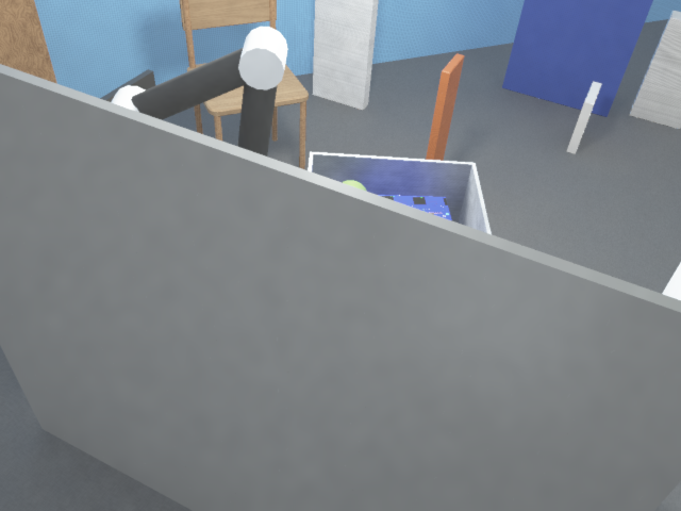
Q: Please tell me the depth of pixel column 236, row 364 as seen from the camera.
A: Approximately 1.19 meters.
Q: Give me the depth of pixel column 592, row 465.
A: Approximately 0.90 meters.
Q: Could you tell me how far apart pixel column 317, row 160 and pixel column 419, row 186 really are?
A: Approximately 0.26 meters.
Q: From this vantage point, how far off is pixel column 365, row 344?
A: Approximately 0.97 meters.
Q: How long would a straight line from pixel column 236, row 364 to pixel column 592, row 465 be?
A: Approximately 0.64 meters.
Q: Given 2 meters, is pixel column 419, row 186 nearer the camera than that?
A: Yes.
